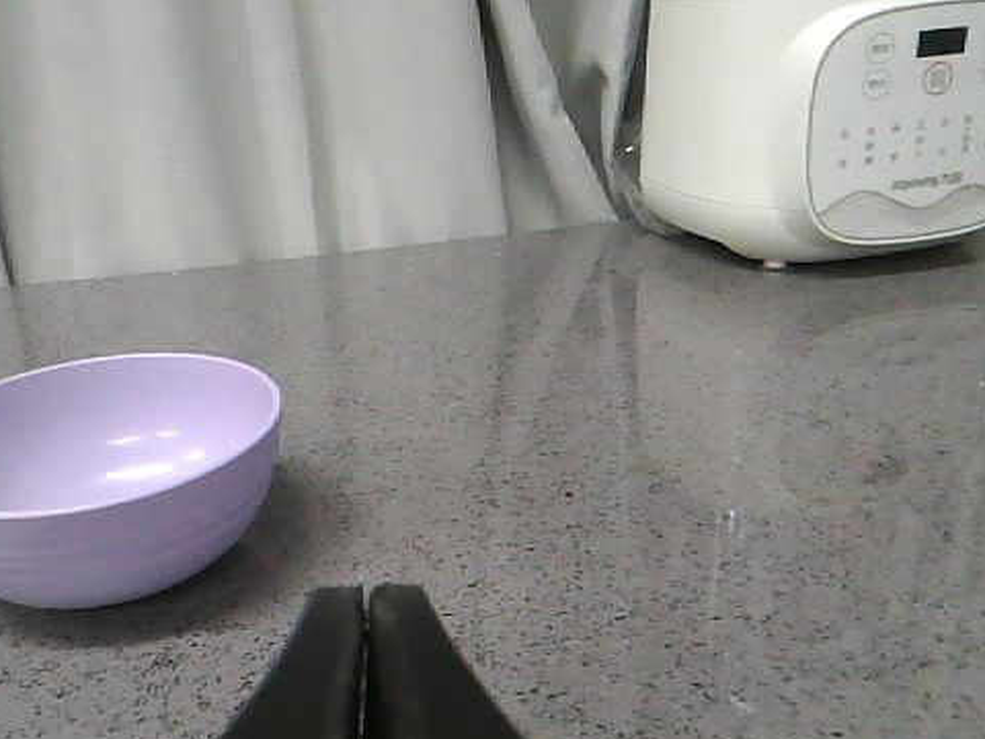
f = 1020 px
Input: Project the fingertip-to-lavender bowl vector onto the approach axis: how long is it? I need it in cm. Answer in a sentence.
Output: Moving straight along its axis, the tool tip reaches the level of the lavender bowl after 26.6 centimetres.
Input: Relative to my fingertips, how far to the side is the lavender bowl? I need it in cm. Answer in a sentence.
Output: The off-center distance of the lavender bowl from the gripper centerline is 10.9 centimetres to the left.
